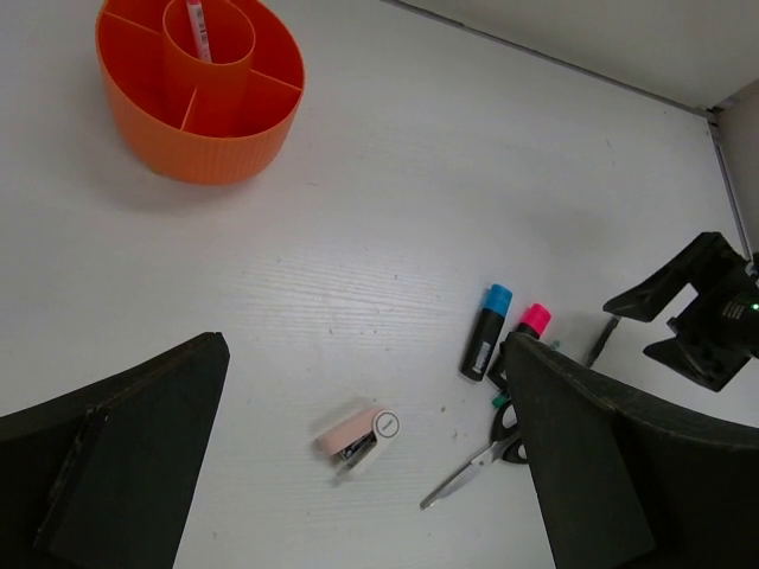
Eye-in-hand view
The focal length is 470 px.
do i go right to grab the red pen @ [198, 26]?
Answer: nope
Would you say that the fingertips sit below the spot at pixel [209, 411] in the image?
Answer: Nope.
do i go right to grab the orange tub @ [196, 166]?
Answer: nope
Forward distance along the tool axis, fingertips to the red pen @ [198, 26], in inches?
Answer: I'd say 11.0 in.
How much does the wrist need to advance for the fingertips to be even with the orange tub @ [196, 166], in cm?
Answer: 22.1 cm or so.
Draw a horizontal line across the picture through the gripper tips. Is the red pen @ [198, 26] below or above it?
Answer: In the picture, the red pen @ [198, 26] is above the gripper tips.
